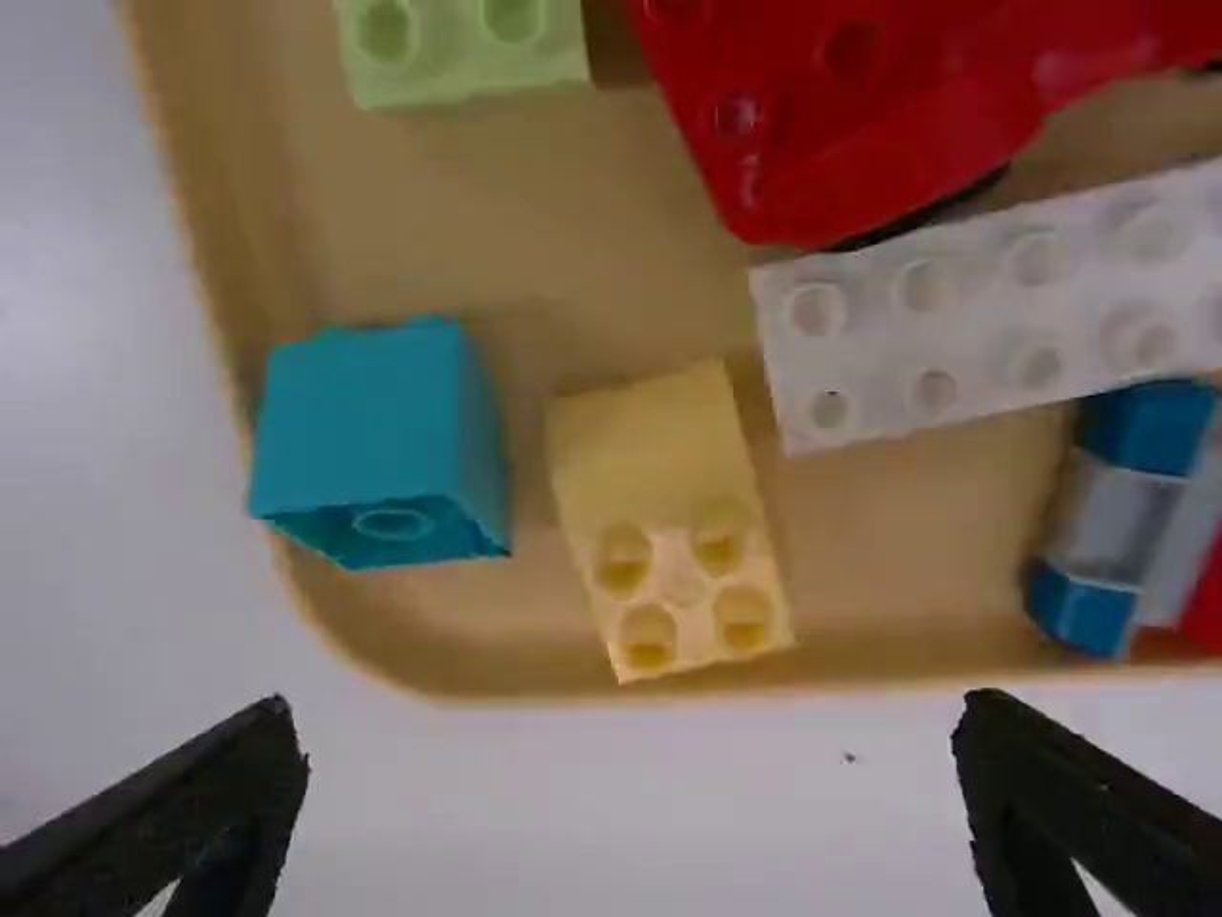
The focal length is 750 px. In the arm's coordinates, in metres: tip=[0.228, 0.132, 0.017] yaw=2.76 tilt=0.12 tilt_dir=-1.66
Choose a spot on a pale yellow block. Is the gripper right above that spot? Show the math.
Pale yellow block: at (678, 518)
Going straight down, the gripper lands at: (637, 602)
Error right in the picture ≈ 0.007 m
Error up in the picture ≈ 0.016 m
Picture right, in the arm's axes = (cos(yaw), sin(yaw)) = (cos(2.76), sin(2.76)) = (-0.928, 0.372)
Picture up, in the arm's axes = (-sin(yaw), cos(yaw)) = (-0.372, -0.928)
Move = error right × picture right + error up × picture up = 0.007 × (-0.928, 0.372) + 0.016 × (-0.372, -0.928) = (-0.012, -0.012) m
Goal = tip + move = (0.228, 0.132) + (-0.012, -0.012) = (0.216, 0.120) m
Distance to move = √((-0.012)² + (-0.012)²) = 0.017 m
Lined up (within 0.02 m)? 0.017 < 0.02, so yes
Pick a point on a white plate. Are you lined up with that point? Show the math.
White plate: at (984, 308)
Going straight down, the gripper lands at: (637, 602)
Error right in the picture ≈ 0.052 m
Error up in the picture ≈ 0.049 m
Picture right, in the arm's axes = (cos(yaw), sin(yaw)) = (cos(2.76), sin(2.76)) = (-0.928, 0.372)
Picture up, in the arm's axes = (-sin(yaw), cos(yaw)) = (-0.372, -0.928)
Move = error right × picture right + error up × picture up = 0.052 × (-0.928, 0.372) + 0.049 × (-0.372, -0.928) = (-0.066, -0.026) m
Goal = tip + move = (0.228, 0.132) + (-0.066, -0.026) = (0.162, 0.106) m
Distance to move = √((-0.066)² + (-0.026)²) = 0.071 m
Lined up (within 0.02 m)? 0.071 ≥ 0.02, so no
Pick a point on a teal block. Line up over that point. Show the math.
Teal block: at (373, 426)
Going straight down, the gripper lands at: (637, 602)
Error right in the picture ≈ -0.041 m
Error up in the picture ≈ 0.031 m
Picture right, in the arm's axes = (cos(yaw), sin(yaw)) = (cos(2.76), sin(2.76)) = (-0.928, 0.372)
Picture up, in the arm's axes = (-sin(yaw), cos(yaw)) = (-0.372, -0.928)
Move = error right × picture right + error up × picture up = -0.041 × (-0.928, 0.372) + 0.031 × (-0.372, -0.928) = (0.027, -0.044) m
Goal = tip + move = (0.228, 0.132) + (0.027, -0.044) = (0.255, 0.088) m
Distance to move = √(0.027² + (-0.044)²) = 0.052 m
Lined up before moving (within 0.02 m)? 0.052 ≥ 0.02, so no
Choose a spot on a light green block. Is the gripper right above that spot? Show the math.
Light green block: at (461, 39)
Going straight down, the gripper lands at: (637, 602)
Error right in the picture ≈ -0.022 m
Error up in the picture ≈ 0.084 m
Picture right, in the arm's axes = (cos(yaw), sin(yaw)) = (cos(2.76), sin(2.76)) = (-0.928, 0.372)
Picture up, in the arm's axes = (-sin(yaw), cos(yaw)) = (-0.372, -0.928)
Move = error right × picture right + error up × picture up = -0.022 × (-0.928, 0.372) + 0.084 × (-0.372, -0.928) = (-0.011, -0.086) m
Goal = tip + move = (0.228, 0.132) + (-0.011, -0.086) = (0.217, 0.046) m
Distance to move = √((-0.011)² + (-0.086)²) = 0.087 m
Lined up (within 0.02 m)? 0.087 ≥ 0.02, so no
